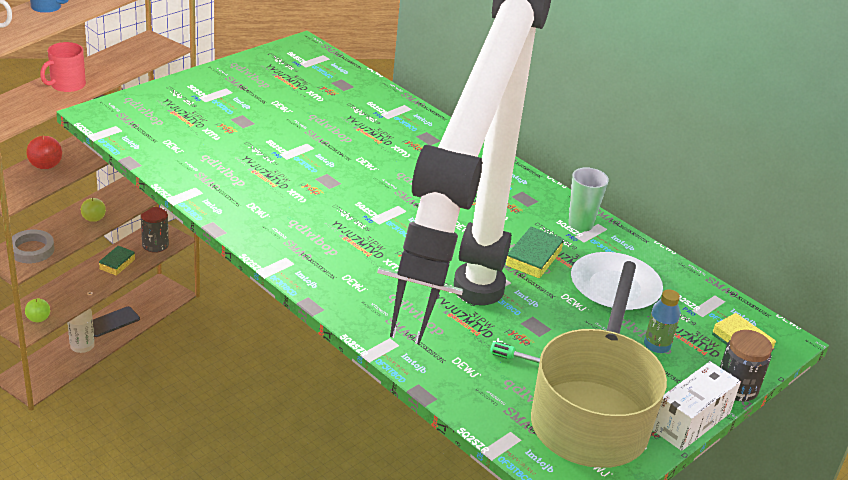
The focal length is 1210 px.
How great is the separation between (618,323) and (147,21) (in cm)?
170.7

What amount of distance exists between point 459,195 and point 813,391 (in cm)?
140.1

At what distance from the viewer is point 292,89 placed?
8.975 feet

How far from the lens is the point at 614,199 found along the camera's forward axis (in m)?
2.882

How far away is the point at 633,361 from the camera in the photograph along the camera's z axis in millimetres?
1970

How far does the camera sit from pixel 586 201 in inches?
92.16

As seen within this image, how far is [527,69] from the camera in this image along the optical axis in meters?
1.913

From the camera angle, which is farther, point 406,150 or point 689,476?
point 689,476

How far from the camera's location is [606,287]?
2.245m

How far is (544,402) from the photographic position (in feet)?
6.144

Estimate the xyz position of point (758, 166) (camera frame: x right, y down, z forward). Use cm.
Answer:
(70.6, -15.5, 254.7)

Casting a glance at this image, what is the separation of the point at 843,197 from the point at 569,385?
796 mm

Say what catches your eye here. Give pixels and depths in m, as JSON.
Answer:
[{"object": "box", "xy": [696, 405], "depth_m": 1.905}, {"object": "jar", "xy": [747, 361], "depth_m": 1.980}]

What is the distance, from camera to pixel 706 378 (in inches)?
77.15

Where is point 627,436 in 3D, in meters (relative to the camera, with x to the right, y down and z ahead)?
(0.311, 0.300, 1.845)

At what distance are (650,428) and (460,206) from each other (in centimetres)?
53.3

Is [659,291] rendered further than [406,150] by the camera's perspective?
No

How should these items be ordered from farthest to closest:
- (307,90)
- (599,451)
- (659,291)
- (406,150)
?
(307,90) > (406,150) > (659,291) > (599,451)
